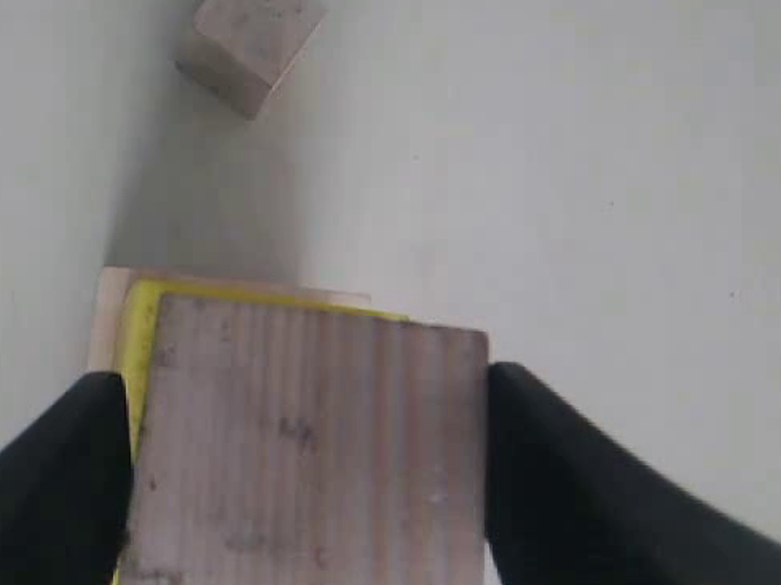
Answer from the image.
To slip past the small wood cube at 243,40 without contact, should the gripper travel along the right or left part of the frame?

right

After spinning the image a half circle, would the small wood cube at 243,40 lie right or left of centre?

right

